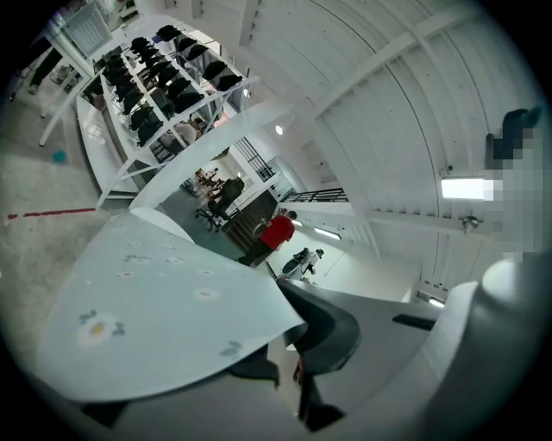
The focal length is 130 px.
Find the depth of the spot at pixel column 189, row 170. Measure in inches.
52.4 inches

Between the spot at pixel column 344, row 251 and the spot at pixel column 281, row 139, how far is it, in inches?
264.8 inches

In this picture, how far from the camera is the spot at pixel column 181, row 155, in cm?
119.5 centimeters

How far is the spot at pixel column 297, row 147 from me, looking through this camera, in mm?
7026 millimeters

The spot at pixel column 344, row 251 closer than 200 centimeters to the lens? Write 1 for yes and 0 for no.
0

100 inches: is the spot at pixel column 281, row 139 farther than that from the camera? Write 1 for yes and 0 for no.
1

